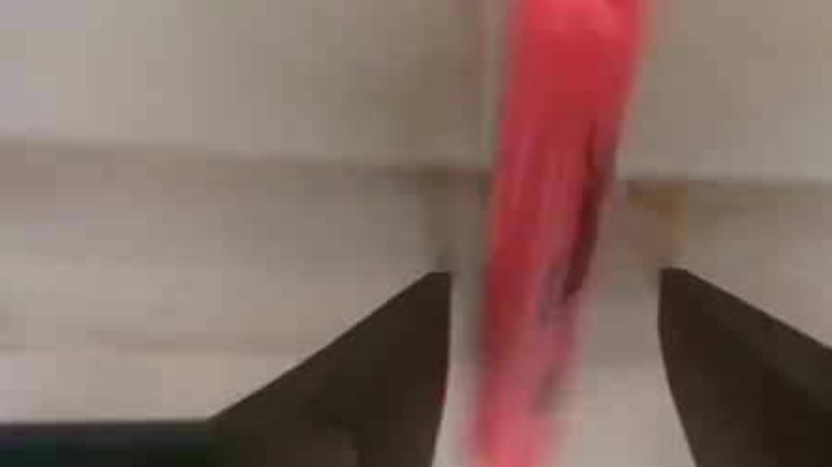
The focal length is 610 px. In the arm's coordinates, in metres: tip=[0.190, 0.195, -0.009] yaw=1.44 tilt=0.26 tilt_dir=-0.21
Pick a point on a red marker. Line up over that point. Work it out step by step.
Red marker: at (554, 188)
Where the gripper would land: (560, 294)
Offset right in the picture ~ -0.002 m
Offset up in the picture ~ 0.024 m
Picture right, in the arm's axes = (cos(yaw), sin(yaw)) = (cos(1.44), sin(1.44)) = (0.130, 0.991)
Picture up, in the arm's axes = (-sin(yaw), cos(yaw)) = (-0.991, 0.130)
Move = offset right * picture right + offset up * picture up = -0.002 * (0.130, 0.991) + 0.024 * (-0.991, 0.130) = (-0.024, 0.001) m
New position = tip + move = (0.190, 0.195) + (-0.024, 0.001) = (0.166, 0.196) m
Distance to move = sqrt((-0.024)**2 + 0.001**2) = 0.024 m
Lined up before moving (within 0.02 m)? 0.024 >= 0.02, so no
